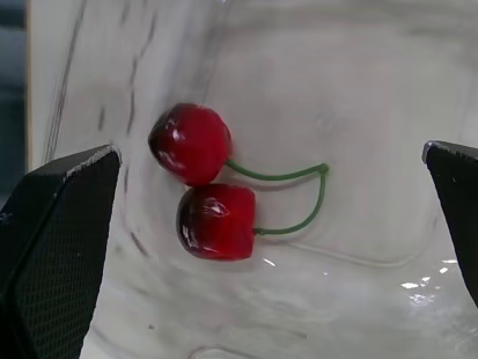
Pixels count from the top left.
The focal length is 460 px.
1. Would you mind estimating how wide the red cherry near (215, 212) is? Answer in a sentence.
It measures about 28 mm.
